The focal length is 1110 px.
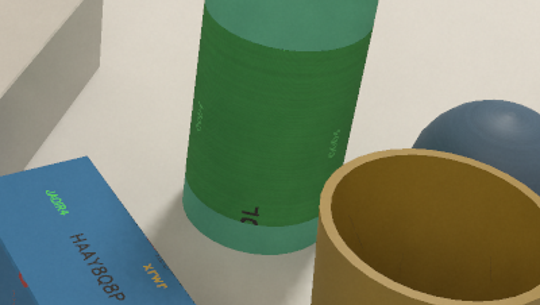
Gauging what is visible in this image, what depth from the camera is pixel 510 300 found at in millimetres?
280

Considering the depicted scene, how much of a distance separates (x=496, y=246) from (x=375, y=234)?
0.113 feet

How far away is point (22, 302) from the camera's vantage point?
358mm

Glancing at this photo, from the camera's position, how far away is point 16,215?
37.8 cm

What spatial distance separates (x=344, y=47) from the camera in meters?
0.397

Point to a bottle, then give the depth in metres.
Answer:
[281,49], 0.390 metres

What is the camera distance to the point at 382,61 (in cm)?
58.1

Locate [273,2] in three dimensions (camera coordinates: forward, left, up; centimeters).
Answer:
(38.1, -0.1, 5.2)

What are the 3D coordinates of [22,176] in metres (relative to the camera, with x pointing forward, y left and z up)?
(0.395, 0.090, -0.009)

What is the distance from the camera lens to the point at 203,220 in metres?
0.447

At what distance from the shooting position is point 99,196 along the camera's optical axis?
1.287 feet

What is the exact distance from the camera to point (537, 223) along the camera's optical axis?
1.030 feet
